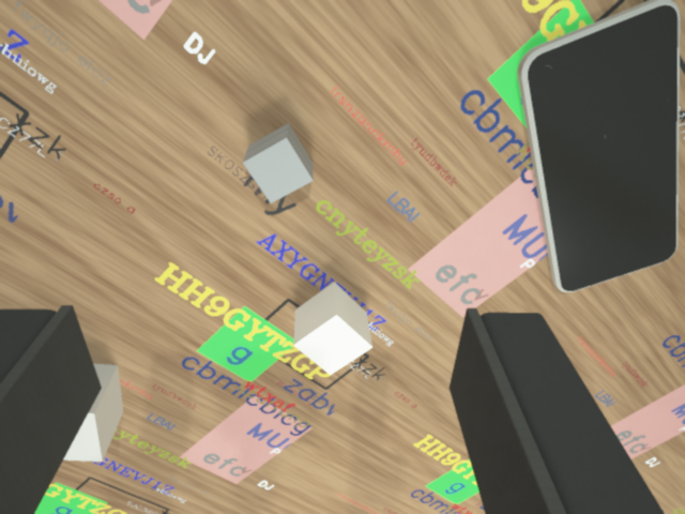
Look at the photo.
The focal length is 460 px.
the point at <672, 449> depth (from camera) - 38 centimetres
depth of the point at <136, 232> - 25 centimetres
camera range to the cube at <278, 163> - 21 centimetres
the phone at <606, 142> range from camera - 23 centimetres
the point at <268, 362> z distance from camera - 30 centimetres
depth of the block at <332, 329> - 25 centimetres
